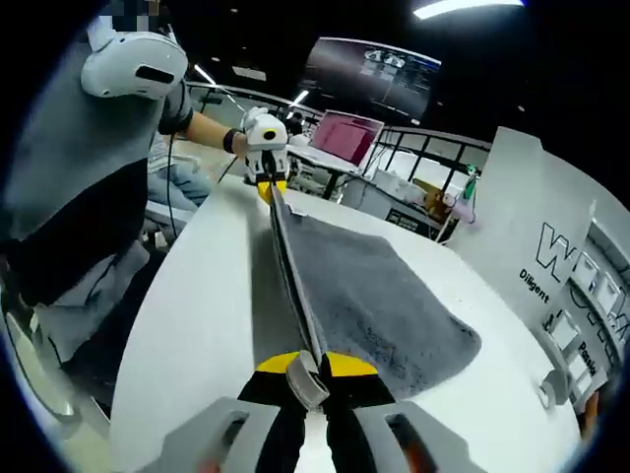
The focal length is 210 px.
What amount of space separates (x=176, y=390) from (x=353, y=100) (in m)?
0.957

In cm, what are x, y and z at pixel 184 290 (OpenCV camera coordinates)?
(-13.4, 3.7, 17.8)

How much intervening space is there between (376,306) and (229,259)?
0.657ft

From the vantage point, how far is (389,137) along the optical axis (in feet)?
15.772

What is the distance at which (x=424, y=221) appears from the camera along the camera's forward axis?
2.261 m

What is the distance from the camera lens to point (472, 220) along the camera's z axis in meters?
1.894

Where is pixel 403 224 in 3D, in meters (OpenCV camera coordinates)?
(0.997, -0.338, 2.254)

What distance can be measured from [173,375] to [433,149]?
4.757 m

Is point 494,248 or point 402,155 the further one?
point 402,155

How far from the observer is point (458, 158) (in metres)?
2.884

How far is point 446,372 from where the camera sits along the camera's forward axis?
0.616 ft

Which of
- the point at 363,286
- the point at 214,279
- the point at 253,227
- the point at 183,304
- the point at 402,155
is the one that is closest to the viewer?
the point at 183,304

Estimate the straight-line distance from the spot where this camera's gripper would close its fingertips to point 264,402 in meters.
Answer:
0.077

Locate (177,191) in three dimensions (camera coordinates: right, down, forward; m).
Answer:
(-0.524, -0.232, 0.631)

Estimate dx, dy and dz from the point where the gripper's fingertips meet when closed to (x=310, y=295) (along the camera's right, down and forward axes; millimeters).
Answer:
(-19, -6, 114)

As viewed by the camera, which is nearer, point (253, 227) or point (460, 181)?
point (253, 227)

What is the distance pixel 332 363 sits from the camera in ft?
0.285

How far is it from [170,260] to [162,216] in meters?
0.314

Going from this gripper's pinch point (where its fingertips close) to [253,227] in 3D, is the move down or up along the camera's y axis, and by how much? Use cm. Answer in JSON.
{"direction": "up", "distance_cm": 10.1}

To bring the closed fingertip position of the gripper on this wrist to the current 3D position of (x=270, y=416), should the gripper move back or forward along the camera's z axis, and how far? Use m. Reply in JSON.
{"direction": "back", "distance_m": 0.079}

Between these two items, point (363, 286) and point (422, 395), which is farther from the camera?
point (363, 286)

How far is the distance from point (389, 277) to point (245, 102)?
6.661m

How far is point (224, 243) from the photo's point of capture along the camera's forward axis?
27.5cm

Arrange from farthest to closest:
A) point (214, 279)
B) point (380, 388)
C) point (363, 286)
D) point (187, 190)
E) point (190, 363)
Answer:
point (187, 190), point (363, 286), point (214, 279), point (190, 363), point (380, 388)

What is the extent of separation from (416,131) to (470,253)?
3.358 metres

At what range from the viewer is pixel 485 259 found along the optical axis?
6.294ft

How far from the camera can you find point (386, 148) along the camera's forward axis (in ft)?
16.068
